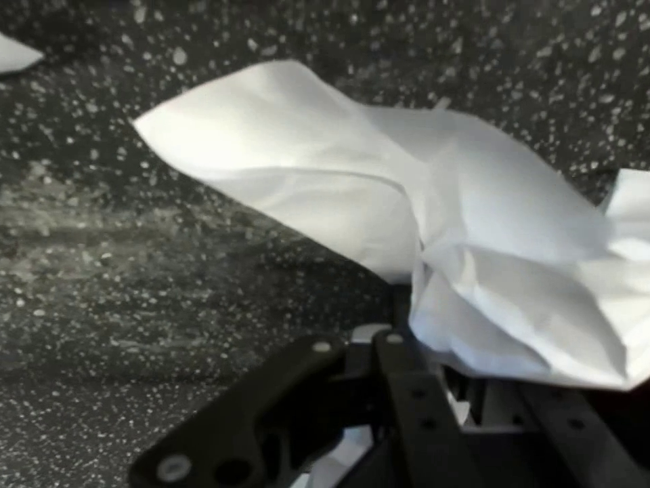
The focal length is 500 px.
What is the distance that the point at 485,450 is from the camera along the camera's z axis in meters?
0.087

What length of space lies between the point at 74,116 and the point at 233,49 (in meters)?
0.049

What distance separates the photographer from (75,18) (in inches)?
4.83

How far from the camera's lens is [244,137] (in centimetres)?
13.7

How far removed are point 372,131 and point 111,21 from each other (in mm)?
70

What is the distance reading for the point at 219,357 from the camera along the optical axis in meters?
0.190

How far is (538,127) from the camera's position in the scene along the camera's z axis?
13.5 cm

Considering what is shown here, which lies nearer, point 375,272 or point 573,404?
point 573,404

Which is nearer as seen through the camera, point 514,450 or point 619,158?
point 514,450

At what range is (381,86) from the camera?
13.0 centimetres

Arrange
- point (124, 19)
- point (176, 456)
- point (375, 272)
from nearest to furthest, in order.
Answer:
point (176, 456), point (124, 19), point (375, 272)

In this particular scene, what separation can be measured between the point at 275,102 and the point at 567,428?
10.0 centimetres

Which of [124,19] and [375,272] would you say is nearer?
[124,19]

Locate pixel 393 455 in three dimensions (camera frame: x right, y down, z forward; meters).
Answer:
(0.012, 0.036, 0.084)

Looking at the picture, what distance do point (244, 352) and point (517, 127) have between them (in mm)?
123

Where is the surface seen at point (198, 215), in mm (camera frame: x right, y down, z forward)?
(-39, -9, 154)

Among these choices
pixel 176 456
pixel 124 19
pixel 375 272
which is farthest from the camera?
pixel 375 272

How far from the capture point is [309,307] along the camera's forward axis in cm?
17.4

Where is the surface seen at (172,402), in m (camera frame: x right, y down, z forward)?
(-0.063, 0.065, 0.205)

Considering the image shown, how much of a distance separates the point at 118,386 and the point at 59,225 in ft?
0.251

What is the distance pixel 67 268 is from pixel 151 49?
82 mm

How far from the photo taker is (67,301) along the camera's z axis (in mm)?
175

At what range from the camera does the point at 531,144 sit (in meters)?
0.137
